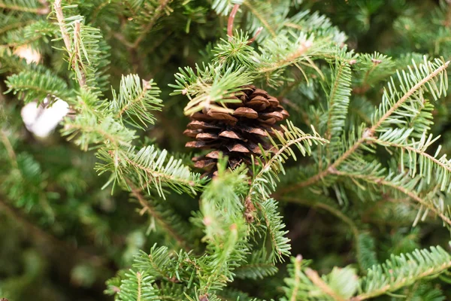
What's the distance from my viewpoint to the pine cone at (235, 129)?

Somewhere near 33.3 cm.

